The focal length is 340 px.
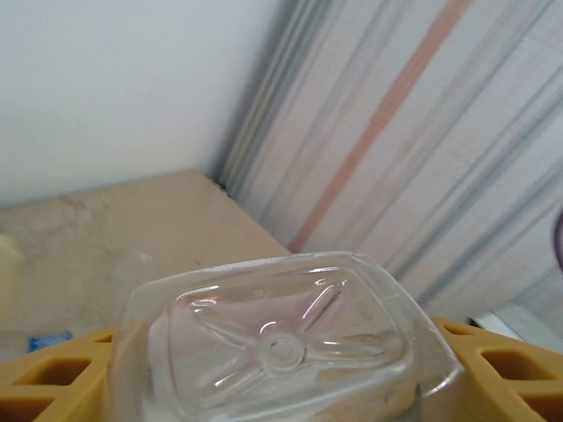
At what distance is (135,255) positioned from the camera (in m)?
0.600

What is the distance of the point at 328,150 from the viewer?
76.5cm

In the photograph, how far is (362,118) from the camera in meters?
0.708

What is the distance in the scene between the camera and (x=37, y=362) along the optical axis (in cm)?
7.1

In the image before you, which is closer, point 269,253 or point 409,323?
point 409,323

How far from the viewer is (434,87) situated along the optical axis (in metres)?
0.626

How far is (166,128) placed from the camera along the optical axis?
2.401 feet

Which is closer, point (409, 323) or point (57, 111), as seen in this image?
point (409, 323)

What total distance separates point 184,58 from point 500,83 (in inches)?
22.16

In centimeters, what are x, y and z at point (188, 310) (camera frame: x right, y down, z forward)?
(-2.1, 2.4, 7.9)

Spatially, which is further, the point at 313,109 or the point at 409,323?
the point at 313,109

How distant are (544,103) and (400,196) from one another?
27.8 centimetres

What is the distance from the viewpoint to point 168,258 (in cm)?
62.9

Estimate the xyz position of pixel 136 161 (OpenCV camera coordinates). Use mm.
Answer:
(-301, -101, 729)

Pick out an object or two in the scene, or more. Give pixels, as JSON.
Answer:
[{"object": "clear bottle", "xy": [286, 347]}]

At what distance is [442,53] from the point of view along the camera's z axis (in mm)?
605

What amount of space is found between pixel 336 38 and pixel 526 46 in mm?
330

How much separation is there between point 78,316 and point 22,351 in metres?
0.073
